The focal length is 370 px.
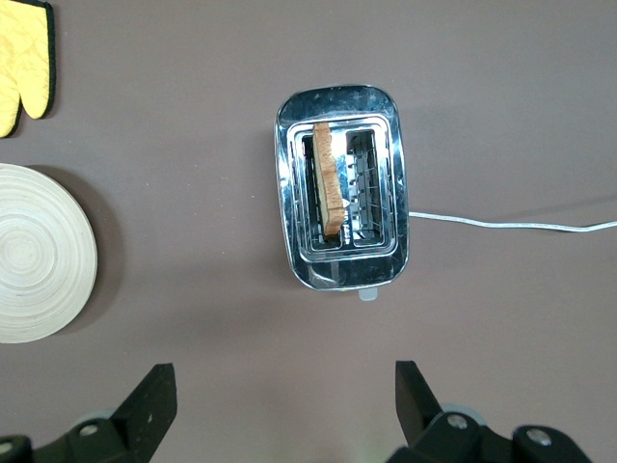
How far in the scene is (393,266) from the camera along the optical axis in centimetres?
46.0

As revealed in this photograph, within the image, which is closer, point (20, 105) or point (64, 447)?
point (64, 447)

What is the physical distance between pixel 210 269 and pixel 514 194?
0.533m

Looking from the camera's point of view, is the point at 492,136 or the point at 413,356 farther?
the point at 413,356

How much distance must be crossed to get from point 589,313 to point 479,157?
33.7cm

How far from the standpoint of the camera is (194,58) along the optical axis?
0.609 m

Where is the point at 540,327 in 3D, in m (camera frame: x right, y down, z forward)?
(0.403, 0.166, 0.650)

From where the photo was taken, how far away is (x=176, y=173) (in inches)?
24.84

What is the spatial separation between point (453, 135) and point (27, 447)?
642mm

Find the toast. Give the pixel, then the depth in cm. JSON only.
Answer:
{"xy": [330, 179], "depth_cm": 40.9}

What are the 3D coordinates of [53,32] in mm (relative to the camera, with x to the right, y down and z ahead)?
(-422, -329, 606)

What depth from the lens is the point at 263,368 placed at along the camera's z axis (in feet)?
2.191

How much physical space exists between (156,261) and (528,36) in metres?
0.724

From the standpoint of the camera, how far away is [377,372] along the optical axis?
2.182ft

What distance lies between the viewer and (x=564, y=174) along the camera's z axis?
61.9 centimetres

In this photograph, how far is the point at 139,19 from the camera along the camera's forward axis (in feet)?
1.981

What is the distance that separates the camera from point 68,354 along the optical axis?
26.45 inches

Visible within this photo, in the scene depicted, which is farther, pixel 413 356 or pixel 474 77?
pixel 413 356
